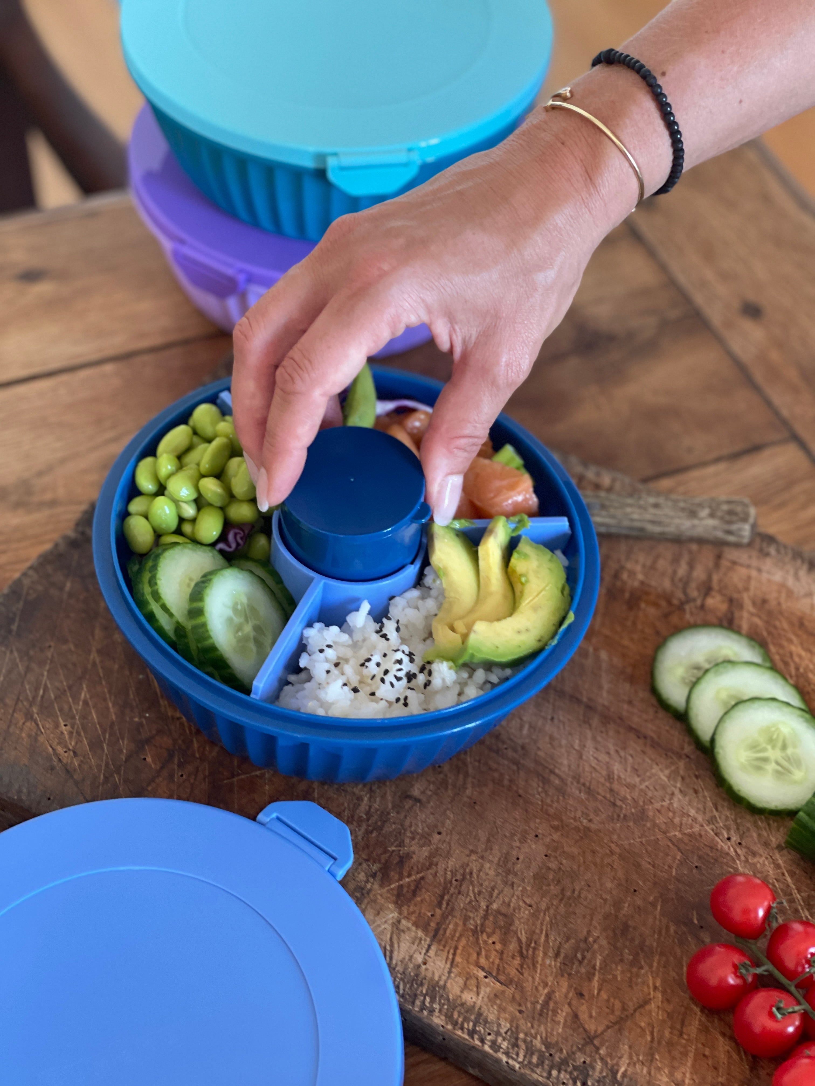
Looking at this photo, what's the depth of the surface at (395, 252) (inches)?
19.4 inches
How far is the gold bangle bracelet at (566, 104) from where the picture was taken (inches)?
20.7 inches
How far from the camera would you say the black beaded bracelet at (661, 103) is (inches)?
20.8 inches
